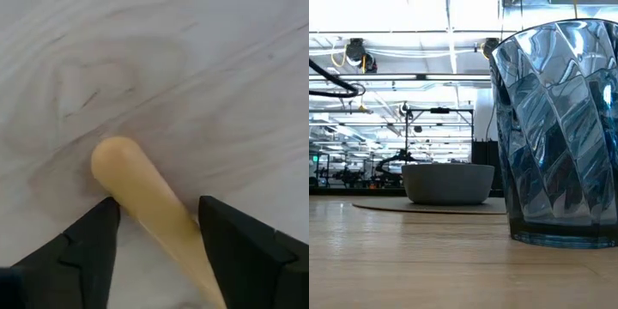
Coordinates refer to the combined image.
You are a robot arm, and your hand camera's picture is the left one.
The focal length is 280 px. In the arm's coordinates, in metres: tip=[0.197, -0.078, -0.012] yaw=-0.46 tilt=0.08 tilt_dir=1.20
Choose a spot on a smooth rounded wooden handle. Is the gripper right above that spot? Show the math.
Smooth rounded wooden handle: pixel (140, 189)
Spot straight below the gripper: (154, 207)
Offset right in the picture ≈ -0.006 m
Offset up in the picture ≈ 0.009 m
Picture right, in the arm's axes = (cos(yaw), sin(yaw)) = (cos(-0.46), sin(-0.46)) = (0.896, -0.444)
Picture up, in the arm's axes = (-sin(yaw), cos(yaw)) = (0.444, 0.896)
Move = offset right × picture right + offset up × picture up = -0.006 × (0.896, -0.444) + 0.009 × (0.444, 0.896) = (-0.001, 0.011) m
Target = tip + move = (0.197, -0.078) + (-0.001, 0.011) = (0.196, -0.067) m
Length of the move = √((-0.001)² + 0.011²) = 0.011 m
Lined up (within 0.02 m)? 0.011 < 0.02, so yes
